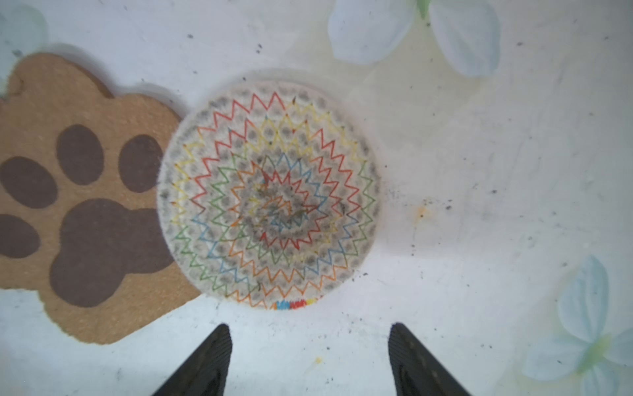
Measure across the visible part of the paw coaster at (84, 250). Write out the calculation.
Physical size ≈ 12.0 cm
Edges: (99, 82), (99, 343)
Apparent size = 343 - 82 = 261 px
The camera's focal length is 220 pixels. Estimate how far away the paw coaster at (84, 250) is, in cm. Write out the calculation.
Distance from the camera = focal length * physical size / apparent size = 220 * 12.0 / 261 = 10.1 cm
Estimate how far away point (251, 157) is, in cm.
10.4
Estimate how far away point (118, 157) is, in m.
0.102
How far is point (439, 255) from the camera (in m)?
0.127
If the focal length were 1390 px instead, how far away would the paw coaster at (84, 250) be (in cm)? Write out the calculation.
Distance from the camera = focal length * physical size / apparent size = 1390 * 12.0 / 261 = 63.9 cm
